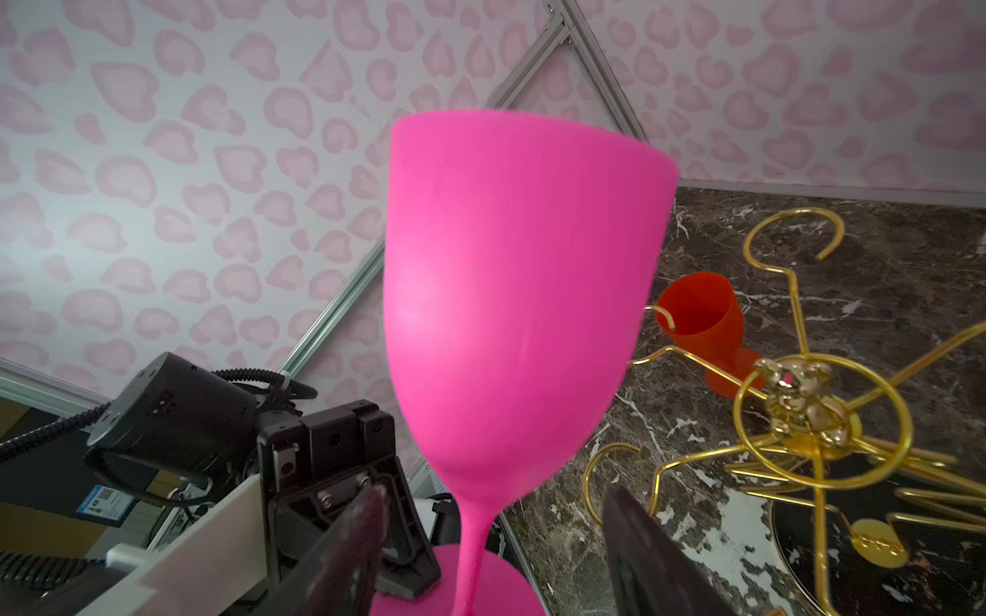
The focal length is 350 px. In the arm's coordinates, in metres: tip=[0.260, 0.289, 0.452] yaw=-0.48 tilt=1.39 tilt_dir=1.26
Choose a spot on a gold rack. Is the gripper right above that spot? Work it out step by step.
Gold rack: pixel (816, 426)
Spot straight below the gripper: below the image
Error right in the image ≈ 0.086 m
Error up in the image ≈ 0.051 m
Image right, in the arm's axes = (cos(yaw), sin(yaw)) = (cos(-0.48), sin(-0.48)) = (0.887, -0.462)
Image up, in the arm's axes = (-sin(yaw), cos(yaw)) = (0.462, 0.887)
Move = error right · image right + error up · image up = 0.086 · (0.887, -0.462) + 0.051 · (0.462, 0.887) = (0.100, 0.006) m
New position = tip + move = (0.260, 0.289) + (0.100, 0.006) = (0.360, 0.295) m
Distance to move = √(0.100² + 0.006²) = 0.100 m
Lined up (within 0.02 m)? 0.100 ≥ 0.02, so no
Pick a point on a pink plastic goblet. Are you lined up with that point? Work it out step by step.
Pink plastic goblet: pixel (529, 206)
Spot straight below the gripper: below the image
Error right in the image ≈ 0.053 m
Error up in the image ≈ 0.026 m
Image right, in the arm's axes = (cos(yaw), sin(yaw)) = (cos(-0.48), sin(-0.48)) = (0.887, -0.462)
Image up, in the arm's axes = (-sin(yaw), cos(yaw)) = (0.462, 0.887)
Move = error right · image right + error up · image up = 0.053 · (0.887, -0.462) + 0.026 · (0.462, 0.887) = (0.059, -0.001) m
New position = tip + move = (0.260, 0.289) + (0.059, -0.001) = (0.319, 0.288) m
Distance to move = √(0.059² + (-0.001)²) = 0.059 m
Lined up (within 0.02 m)? 0.059 ≥ 0.02, so no
